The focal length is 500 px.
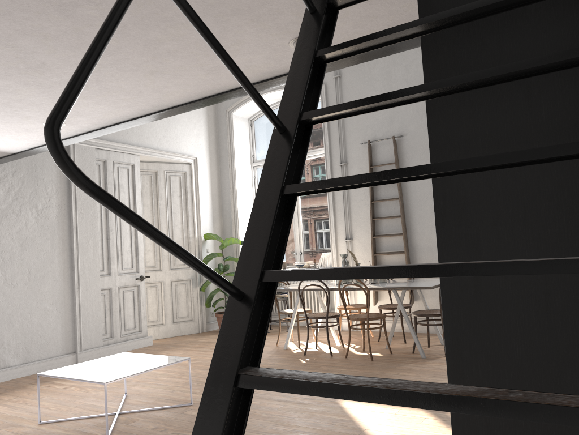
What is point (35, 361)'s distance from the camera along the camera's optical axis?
233 inches

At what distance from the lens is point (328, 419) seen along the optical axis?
11.9ft

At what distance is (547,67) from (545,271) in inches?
20.1

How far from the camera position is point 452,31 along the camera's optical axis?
1.67 m

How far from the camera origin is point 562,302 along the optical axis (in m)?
1.49

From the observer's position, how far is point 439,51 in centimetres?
170

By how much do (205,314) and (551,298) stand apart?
23.8 feet

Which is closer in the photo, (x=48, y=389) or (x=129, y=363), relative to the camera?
(x=129, y=363)

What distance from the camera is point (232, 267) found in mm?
8821

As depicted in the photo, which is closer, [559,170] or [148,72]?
[559,170]

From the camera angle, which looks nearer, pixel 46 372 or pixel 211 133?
pixel 46 372

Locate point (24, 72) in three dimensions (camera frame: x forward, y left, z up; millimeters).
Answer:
(3172, 1676, 941)

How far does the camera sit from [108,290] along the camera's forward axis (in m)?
6.89

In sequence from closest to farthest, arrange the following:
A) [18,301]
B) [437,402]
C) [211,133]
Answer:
[437,402], [18,301], [211,133]

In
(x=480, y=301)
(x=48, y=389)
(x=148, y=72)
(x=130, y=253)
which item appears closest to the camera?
(x=480, y=301)

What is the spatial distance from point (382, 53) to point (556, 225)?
201 centimetres

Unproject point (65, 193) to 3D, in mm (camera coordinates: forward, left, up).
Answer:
(6418, 2870, 356)

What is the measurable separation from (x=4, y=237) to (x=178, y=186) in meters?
3.02

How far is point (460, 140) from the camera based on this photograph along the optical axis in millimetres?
1655

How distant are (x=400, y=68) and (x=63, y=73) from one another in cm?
517

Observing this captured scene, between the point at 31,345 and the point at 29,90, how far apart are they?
11.7ft

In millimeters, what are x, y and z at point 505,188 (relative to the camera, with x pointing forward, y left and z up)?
(1579, -679, 104)

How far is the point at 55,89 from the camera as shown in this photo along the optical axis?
11.5ft
